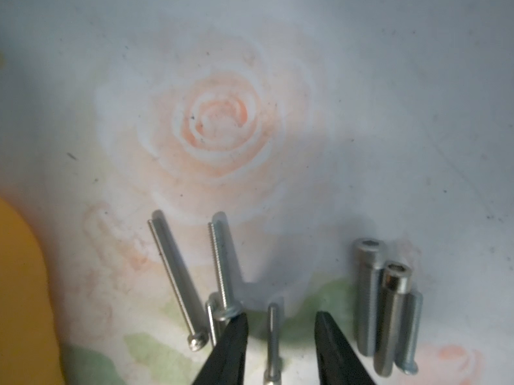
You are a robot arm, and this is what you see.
Question: How far above or below the gripper's pointing line does the screw near <197, 338> sit in the in-hand camera?
Answer: Offset is 0.8 cm down.

Question: From the jaws, how far left or right is the screw near <197, 338>?
Answer: Best guess: 3.5 cm to the left.

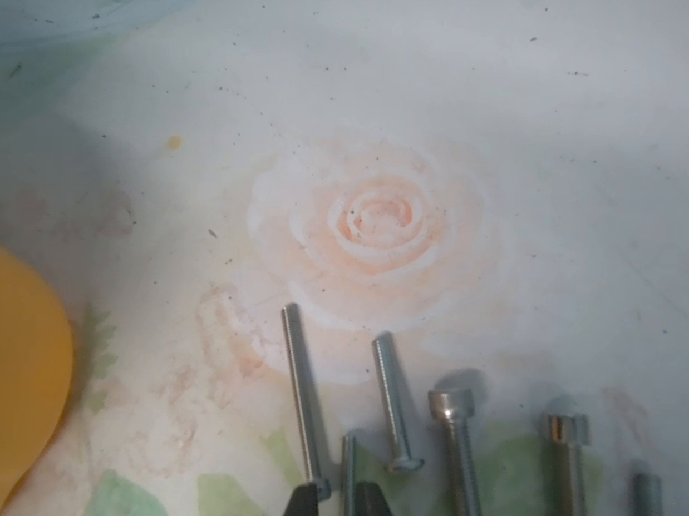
Question: How far above or below the gripper's pointing line does the screw near <389, 374> sit in the in-hand camera?
Answer: Offset is 0.9 cm up.

Question: From the jaws, how far left or right is the screw near <389, 374>?
Answer: Best guess: 2.0 cm to the right.

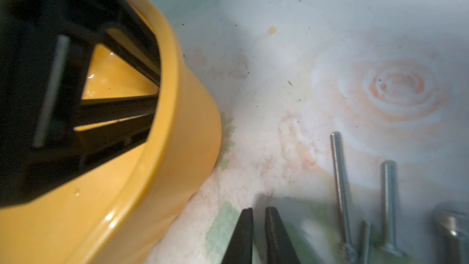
Question: From the jaws, how far left or right is the screw near <389, 247>?
Answer: Best guess: 6.3 cm to the right.

